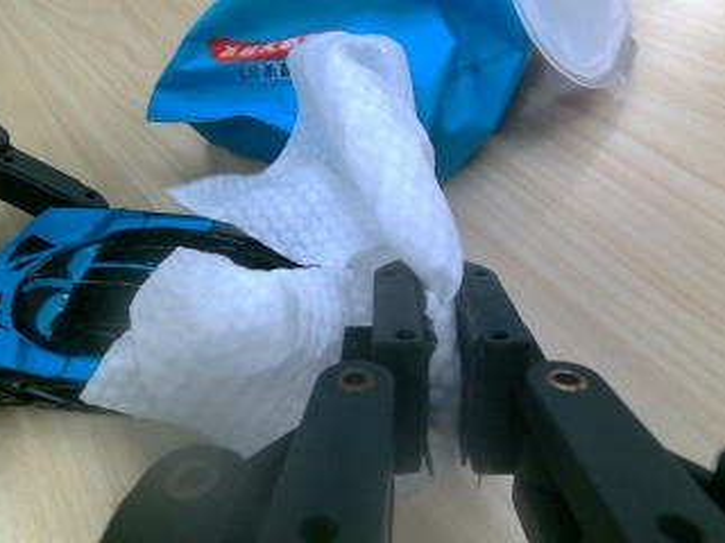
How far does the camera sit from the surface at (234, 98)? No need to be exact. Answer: From the viewpoint of this photo, the surface at (234, 98) is 181 mm away.
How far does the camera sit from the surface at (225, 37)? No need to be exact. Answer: From the viewpoint of this photo, the surface at (225, 37) is 178 mm away.
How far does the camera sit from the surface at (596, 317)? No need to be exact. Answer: From the viewpoint of this photo, the surface at (596, 317) is 151 mm away.
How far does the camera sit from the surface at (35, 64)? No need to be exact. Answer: From the viewpoint of this photo, the surface at (35, 64) is 297 mm away.
